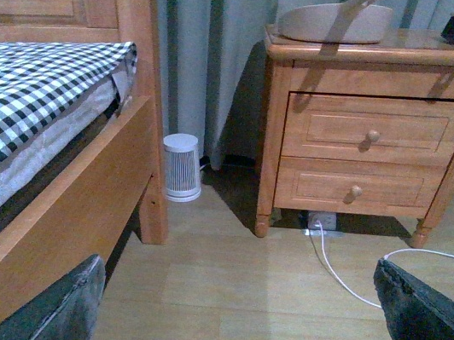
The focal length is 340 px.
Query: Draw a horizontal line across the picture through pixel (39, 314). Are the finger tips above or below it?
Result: Above.
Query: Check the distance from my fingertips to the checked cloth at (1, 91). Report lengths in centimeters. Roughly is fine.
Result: 35 centimeters.
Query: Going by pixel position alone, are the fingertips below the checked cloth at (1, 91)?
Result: Yes.
